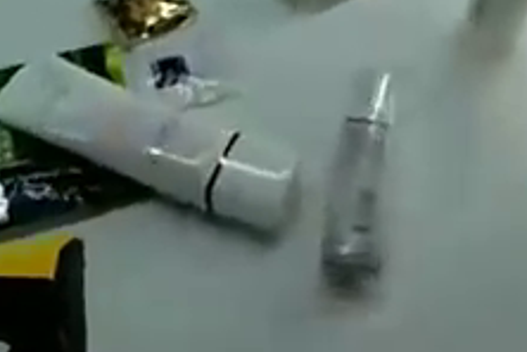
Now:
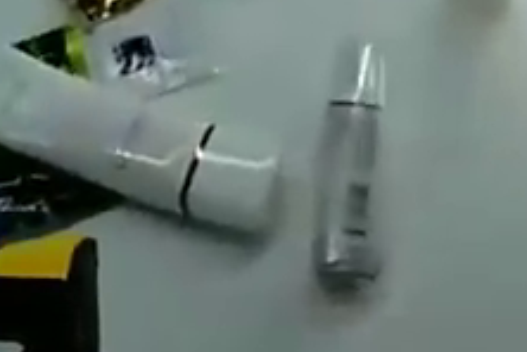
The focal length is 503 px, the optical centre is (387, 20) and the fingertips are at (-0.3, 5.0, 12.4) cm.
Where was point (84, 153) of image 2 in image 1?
[118, 150]
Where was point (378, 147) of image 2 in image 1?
[387, 160]
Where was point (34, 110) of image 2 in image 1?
[74, 111]
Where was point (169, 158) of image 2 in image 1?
[197, 159]
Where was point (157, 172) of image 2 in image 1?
[186, 169]
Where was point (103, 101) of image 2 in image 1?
[137, 107]
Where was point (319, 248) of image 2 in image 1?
[329, 245]
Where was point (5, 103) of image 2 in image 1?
[47, 103]
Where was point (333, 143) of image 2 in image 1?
[347, 158]
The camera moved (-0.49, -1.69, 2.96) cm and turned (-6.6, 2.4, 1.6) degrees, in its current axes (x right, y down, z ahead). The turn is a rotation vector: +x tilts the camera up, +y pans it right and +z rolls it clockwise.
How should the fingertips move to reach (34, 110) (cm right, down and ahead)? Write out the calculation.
Same point in image 1: (74, 111)
Lens distortion: significant, but it mostly cancels in the depth
Without the rotation = (74, 111) rotated by (6.6, -2.4, -1.6) degrees = (51, 63)
Parallax in y = 63 - 110 = -47 px
Pixels from centre = 63 - 20 = 43 px
Depth = (focal length * move down - pixels from centre * move ahead) / parallax = (503 * (-1.69) - 43 * 2.96) / (-47) = (-850.07 - 127.28) / (-47) = -977.35 / (-47) = 20.8 cm
Right of the camera: about -18.0 cm
Down from the camera: about 4.6 cm
From the fingertips = (right, down, depth) - fingertips = (-18.0, 4.6, 20.8) - (-0.3, 5.0, 12.4) = (-17.7, -0.4, 8.4) cm
Between the fingers? no
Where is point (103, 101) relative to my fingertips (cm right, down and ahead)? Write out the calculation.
Same point in image 1: (137, 107)
Lens distortion: significant, but it mostly cancels in the depth
Without the rotation = (137, 107) rotated by (6.6, -2.4, -1.6) degrees = (116, 57)
Parallax in y = 57 - 101 = -44 px
Pixels from centre = 57 - 20 = 37 px
Depth = (focal length * move down - pixels from centre * move ahead) / parallax = (503 * (-1.69) - 37 * 2.96) / (-44) = (-850.07 - 109.52) / (-44) = -959.59 / (-44) = 21.8 cm
Right of the camera: about -14.0 cm
Down from the camera: about 4.0 cm
From the fingertips = (right, down, depth) - fingertips = (-14.0, 4.0, 21.8) - (-0.3, 5.0, 12.4) = (-13.7, -1.0, 9.4) cm
Between the fingers? no
